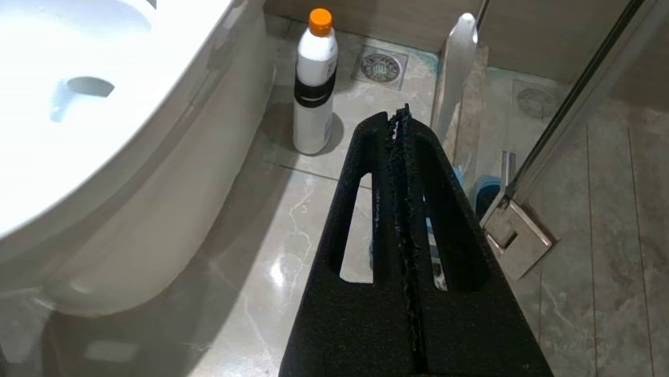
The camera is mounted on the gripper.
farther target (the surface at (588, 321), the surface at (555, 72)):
the surface at (555, 72)
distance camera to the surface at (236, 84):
31 inches
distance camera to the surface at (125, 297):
28 inches
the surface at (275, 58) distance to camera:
41 inches
